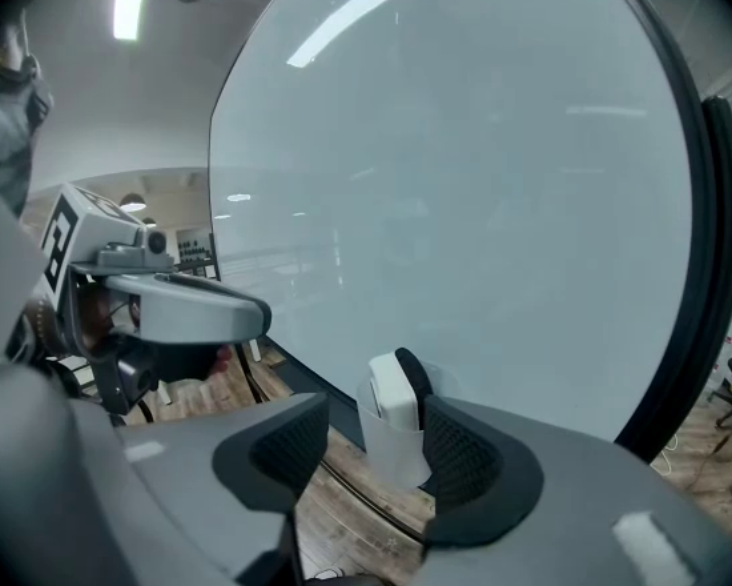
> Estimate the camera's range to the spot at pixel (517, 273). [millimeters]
102
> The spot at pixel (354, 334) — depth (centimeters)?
22.3
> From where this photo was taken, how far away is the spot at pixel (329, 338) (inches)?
10.4
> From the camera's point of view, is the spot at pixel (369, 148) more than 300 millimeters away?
no
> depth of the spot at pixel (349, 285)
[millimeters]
209
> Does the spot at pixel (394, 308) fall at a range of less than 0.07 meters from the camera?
no
